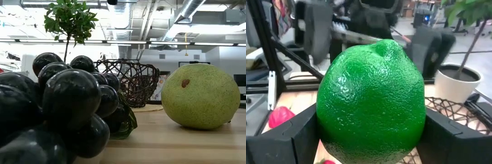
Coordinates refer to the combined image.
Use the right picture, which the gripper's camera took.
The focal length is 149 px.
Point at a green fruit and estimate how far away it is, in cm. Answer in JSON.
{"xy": [371, 100], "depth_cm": 7.2}
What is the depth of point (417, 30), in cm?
16.0
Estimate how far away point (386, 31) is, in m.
0.184
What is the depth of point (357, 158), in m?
0.078
